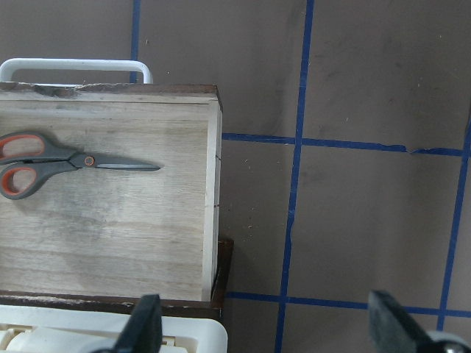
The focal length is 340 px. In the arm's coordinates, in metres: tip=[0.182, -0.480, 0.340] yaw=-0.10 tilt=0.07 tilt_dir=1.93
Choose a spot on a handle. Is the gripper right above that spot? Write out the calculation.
Handle: at (15, 64)
Going straight down, the gripper lands at: (255, 207)
Error right in the image ≈ -0.258 m
Error up in the image ≈ 0.179 m
Image right, in the arm's axes = (cos(yaw), sin(yaw)) = (cos(-0.10), sin(-0.10)) = (0.995, -0.100)
Image up, in the arm's axes = (-sin(yaw), cos(yaw)) = (0.100, 0.995)
Move = error right × image right + error up × image up = -0.258 × (0.995, -0.100) + 0.179 × (0.100, 0.995) = (-0.239, 0.204) m
Goal = tip + move = (0.182, -0.480) + (-0.239, 0.204) = (-0.057, -0.276) m
Distance to move = √((-0.239)² + 0.204²) = 0.314 m
Lined up (within 0.02 m)? 0.314 ≥ 0.02, so no
